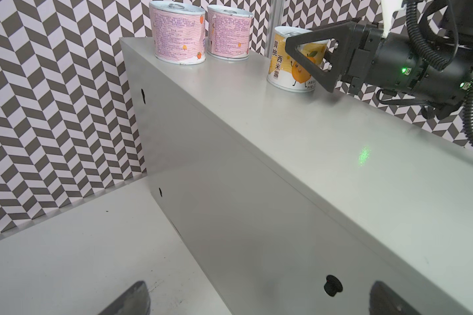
(1) Robot, how far forward along the gripper's axis is the yellow can located at (281, 65) from your fingertips? I need it in m.
Solution: 0.250 m.
(2) The yellow can located at (281, 65) sits on which side of the fingers, left or right?
Solution: From what I can see, right.
(3) As the gripper's camera sees it, which way, up or down, to aim at the yellow can located at (281, 65)?
Solution: Direction: up.
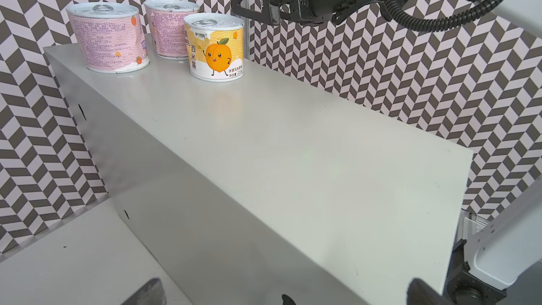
(4) Robot, how far forward along the gripper's axis is the orange-yellow can from your fingertips? I need it in m.
Solution: 0.263 m.
(5) The orange-yellow can sits on which side of the fingers, left or right?
Solution: From what I can see, left.
(6) As the gripper's camera sees it, which way, up or down, to aim at the orange-yellow can?
Solution: Direction: up.
